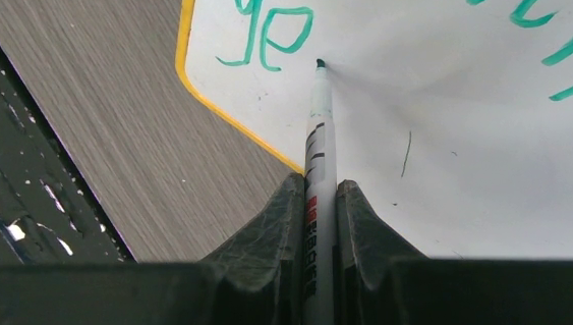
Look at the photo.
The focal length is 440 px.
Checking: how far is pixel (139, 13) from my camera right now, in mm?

268 millimeters.

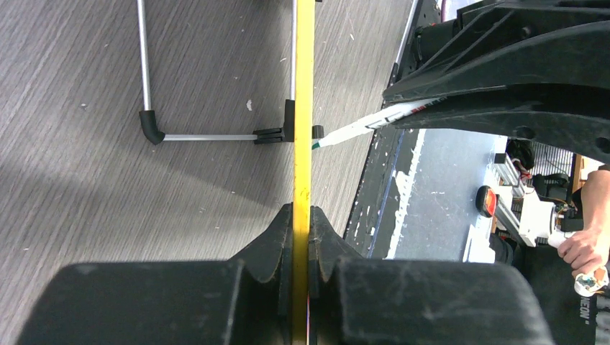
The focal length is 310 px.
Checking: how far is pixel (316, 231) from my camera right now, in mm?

107 millimeters.

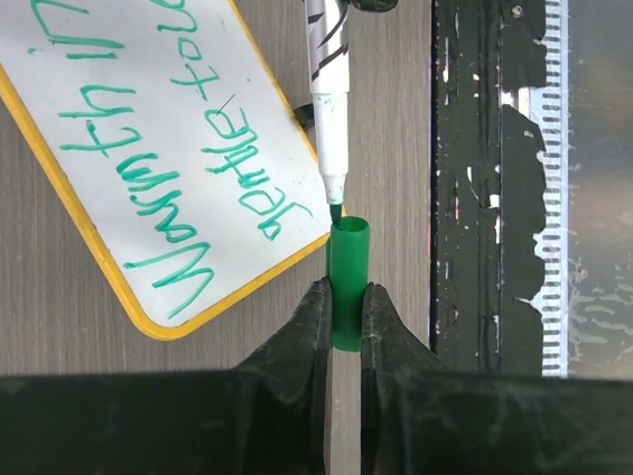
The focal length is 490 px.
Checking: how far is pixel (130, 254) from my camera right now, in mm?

246 millimeters.

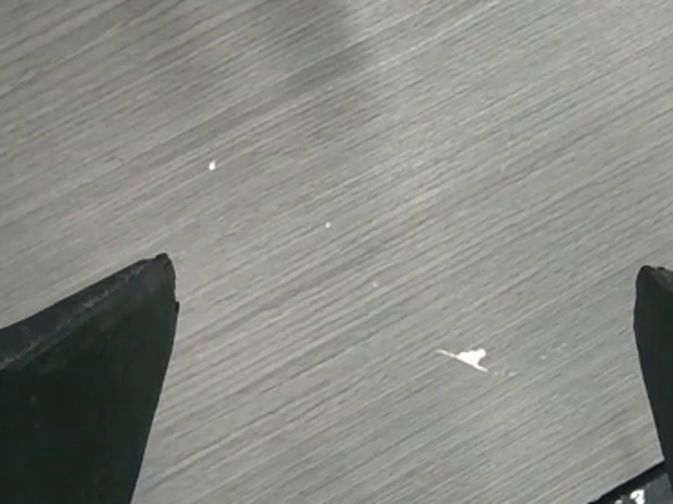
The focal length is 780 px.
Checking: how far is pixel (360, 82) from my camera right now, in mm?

265 millimeters.

